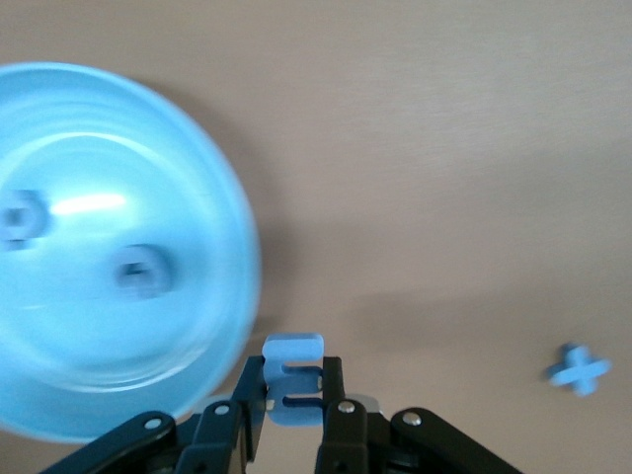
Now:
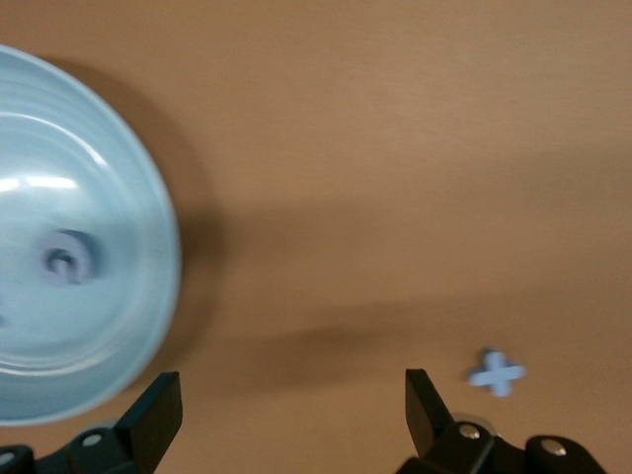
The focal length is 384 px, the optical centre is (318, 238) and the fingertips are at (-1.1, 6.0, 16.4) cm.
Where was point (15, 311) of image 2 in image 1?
[91, 328]
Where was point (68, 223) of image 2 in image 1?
[142, 237]
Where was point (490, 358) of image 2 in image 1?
[572, 354]
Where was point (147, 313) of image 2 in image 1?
[224, 321]
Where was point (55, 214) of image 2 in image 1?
[128, 229]
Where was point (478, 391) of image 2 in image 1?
[561, 390]
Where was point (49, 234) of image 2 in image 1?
[125, 248]
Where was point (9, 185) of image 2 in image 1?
[80, 203]
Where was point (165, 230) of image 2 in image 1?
[240, 237]
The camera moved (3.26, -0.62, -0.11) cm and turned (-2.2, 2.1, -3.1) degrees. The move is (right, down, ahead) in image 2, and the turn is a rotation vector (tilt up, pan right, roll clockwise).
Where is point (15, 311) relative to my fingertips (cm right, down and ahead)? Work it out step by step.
Same point in image 1: (91, 328)
Lens distortion: small
Corrected for the turn = (91, 328) rotated by (2.2, -2.1, 3.1) degrees = (69, 302)
Disparity in x = 69 − 15 = 54 px
Pixels from centre = 69 − 318 = -249 px
Depth = (focal length × move right − pixels from centre × move ahead) / disparity = (384 × 3.26 − (-249) × (-0.11)) / 54 = (1251.84 − 27.39) / 54 = 1224.45 / 54 = 22.7 cm
Right of the camera ≈ -18.2 cm
Down from the camera ≈ 4.4 cm
Offset = (right, down, depth) − fingertips = (-18.2, 4.4, 22.7) − (-1.1, 6.0, 16.4) = (-17.1, -1.6, 6.3) cm
Is that point where the fingertips would close? no
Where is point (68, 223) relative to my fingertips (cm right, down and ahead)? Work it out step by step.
Same point in image 1: (142, 237)
Lens distortion: small
Corrected for the turn = (142, 237) rotated by (2.2, -2.1, 3.1) degrees = (125, 212)
Disparity in x = 125 − 68 = 57 px
Pixels from centre = 125 − 318 = -193 px
Depth = (focal length × move right − pixels from centre × move ahead) / disparity = (384 × 3.26 − (-193) × (-0.11)) / 57 = (1251.84 − 21.23) / 57 = 1230.61 / 57 = 21.6 cm
Right of the camera = (x − centre x) × depth / focal length = (68 − 318) × 21.6 / 384 = -14.1 cm
Down from the camera = (y − centre y) × depth / focal length = (223 − 238) × 21.6 / 384 = -0.8 cm
Offset = (right, down, depth) − fingertips = (-14.1, -0.8, 21.6) − (-1.1, 6.0, 16.4) = (-13.0, -6.8, 5.2) cm
Is that point where the fingertips would close? no
